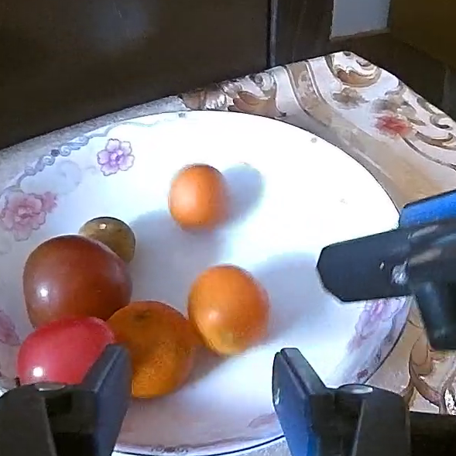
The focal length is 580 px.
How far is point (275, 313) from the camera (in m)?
0.235
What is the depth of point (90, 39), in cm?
29.5
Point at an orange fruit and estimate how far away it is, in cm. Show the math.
Position in the image: (228, 304)
Edge pixels: (205, 271), (253, 344)
Apparent span = sqrt((253 - 205)**2 + (344 - 271)**2) = 87 px
True span ~ 3.3 cm
Distance from the camera = focal length * true span / apparent span = 580 * 3.3 / 87 = 22.0 cm
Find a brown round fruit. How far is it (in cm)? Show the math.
Position in the image: (73, 276)
Edge pixels: (23, 284), (127, 272)
Apparent span = sqrt((127 - 23)**2 + (284 - 272)**2) = 105 px
True span ~ 4.0 cm
Distance from the camera = focal length * true span / apparent span = 580 * 4.0 / 105 = 22.1 cm
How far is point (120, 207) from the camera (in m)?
0.280
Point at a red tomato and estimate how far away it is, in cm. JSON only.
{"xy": [60, 350], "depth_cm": 17.3}
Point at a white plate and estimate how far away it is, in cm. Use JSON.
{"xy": [301, 196], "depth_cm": 27.0}
